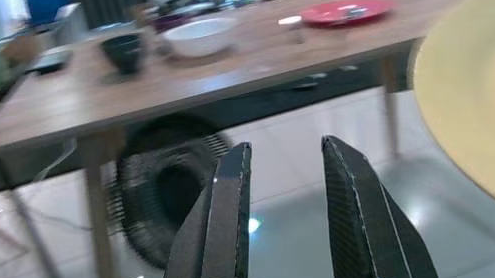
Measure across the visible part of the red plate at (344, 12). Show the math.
Real size ≈ 18.8 cm
Endpoints: (303, 19), (393, 6)
Size in the image = √((393 − 303)² + (19 − 6)²) = 91 px
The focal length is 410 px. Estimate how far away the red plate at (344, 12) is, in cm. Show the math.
Depth = focal length × real size / size in the image = 410 × 18.8 / 91 = 84.7 cm
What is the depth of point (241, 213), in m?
0.08
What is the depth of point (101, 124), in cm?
57.3
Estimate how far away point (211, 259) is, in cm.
6.7
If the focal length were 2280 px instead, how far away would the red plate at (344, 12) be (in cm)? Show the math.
Depth = focal length × real size / size in the image = 2280 × 18.8 / 91 = 471.0 cm
